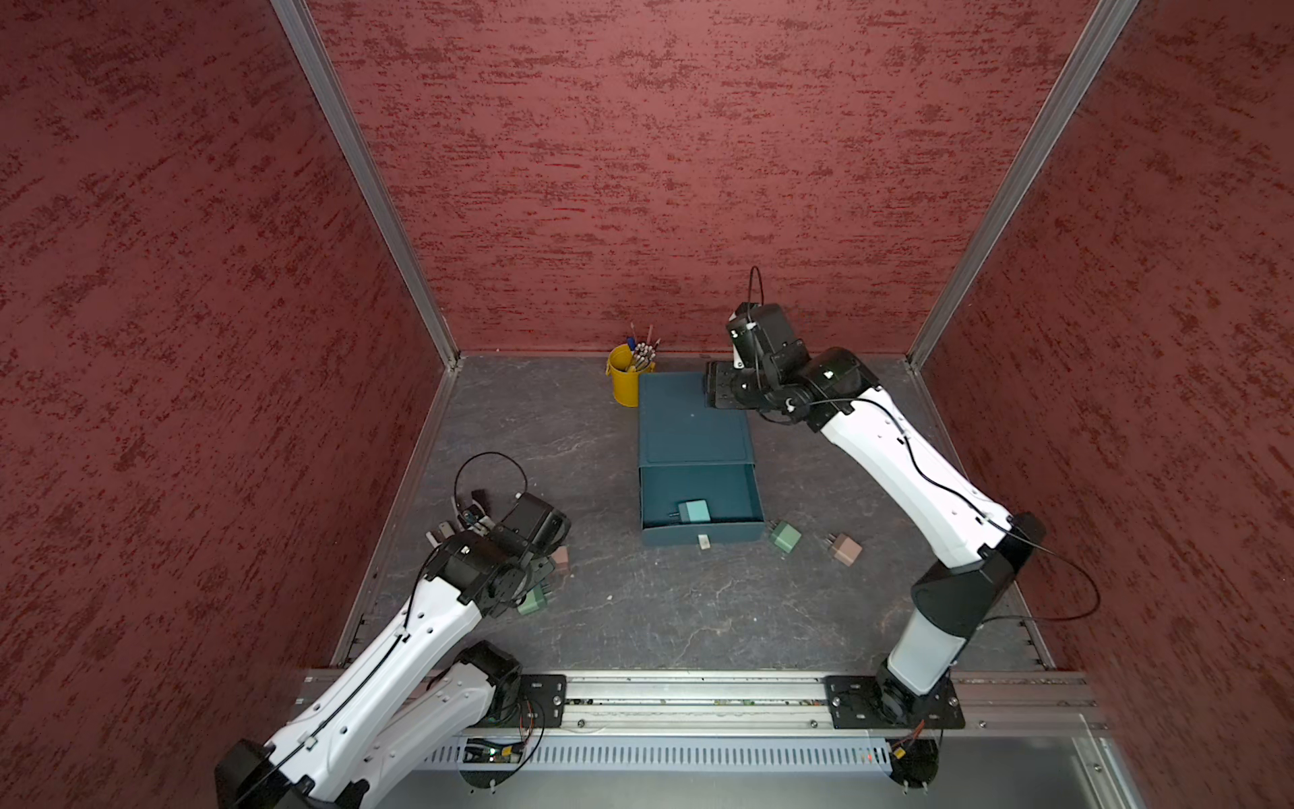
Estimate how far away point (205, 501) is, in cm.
60.1
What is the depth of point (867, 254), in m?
1.051
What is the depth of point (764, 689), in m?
0.779
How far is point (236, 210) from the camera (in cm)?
63.9
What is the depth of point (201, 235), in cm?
59.3
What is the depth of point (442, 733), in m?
0.566
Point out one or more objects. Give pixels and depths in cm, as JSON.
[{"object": "pens in bucket", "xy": [645, 353], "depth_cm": 100.4}]
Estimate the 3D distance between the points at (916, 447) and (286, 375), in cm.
85.1
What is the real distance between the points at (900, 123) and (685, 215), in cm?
40.0
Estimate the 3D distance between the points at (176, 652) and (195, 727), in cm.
10.7
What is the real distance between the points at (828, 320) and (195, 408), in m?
1.156
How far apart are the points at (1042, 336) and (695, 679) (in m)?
0.847
